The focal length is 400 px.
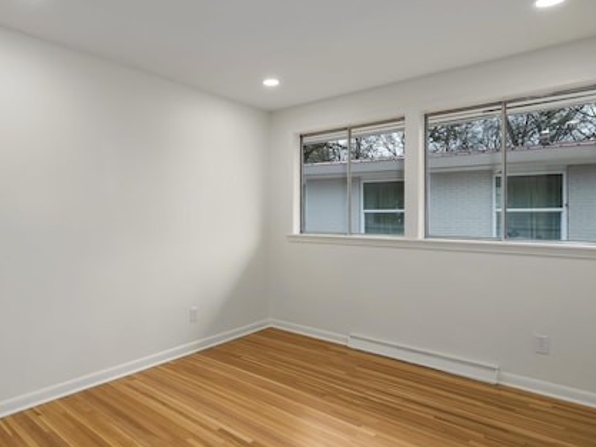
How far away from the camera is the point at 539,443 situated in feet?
8.43

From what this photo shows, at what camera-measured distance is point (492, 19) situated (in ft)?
8.89

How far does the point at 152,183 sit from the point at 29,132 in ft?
3.49

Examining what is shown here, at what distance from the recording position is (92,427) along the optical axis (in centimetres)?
240

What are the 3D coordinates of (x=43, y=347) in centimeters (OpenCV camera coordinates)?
(-182, 89, 268)

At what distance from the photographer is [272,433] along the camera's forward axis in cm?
248

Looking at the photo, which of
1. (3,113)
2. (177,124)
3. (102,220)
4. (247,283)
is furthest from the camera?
(247,283)

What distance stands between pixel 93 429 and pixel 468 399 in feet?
8.50

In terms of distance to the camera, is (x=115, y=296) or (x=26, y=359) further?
(x=115, y=296)

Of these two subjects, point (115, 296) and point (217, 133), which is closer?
point (115, 296)

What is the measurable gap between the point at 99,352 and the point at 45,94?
199 cm

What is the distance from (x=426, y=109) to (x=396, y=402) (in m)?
2.47

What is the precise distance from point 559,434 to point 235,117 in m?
3.71

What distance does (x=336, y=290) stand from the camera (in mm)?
4307

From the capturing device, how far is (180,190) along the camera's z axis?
371 cm

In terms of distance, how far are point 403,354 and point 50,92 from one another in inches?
144

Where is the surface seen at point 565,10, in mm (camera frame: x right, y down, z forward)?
(1610, -1307, 2661)

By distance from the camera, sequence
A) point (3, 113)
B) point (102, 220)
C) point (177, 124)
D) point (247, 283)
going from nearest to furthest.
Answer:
point (3, 113) < point (102, 220) < point (177, 124) < point (247, 283)

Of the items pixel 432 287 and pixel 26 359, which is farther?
pixel 432 287

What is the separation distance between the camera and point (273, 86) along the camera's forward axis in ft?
12.7

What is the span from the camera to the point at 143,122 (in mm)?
3343

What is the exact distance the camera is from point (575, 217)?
3336mm

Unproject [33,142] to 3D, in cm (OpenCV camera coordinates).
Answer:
(-186, -57, 260)
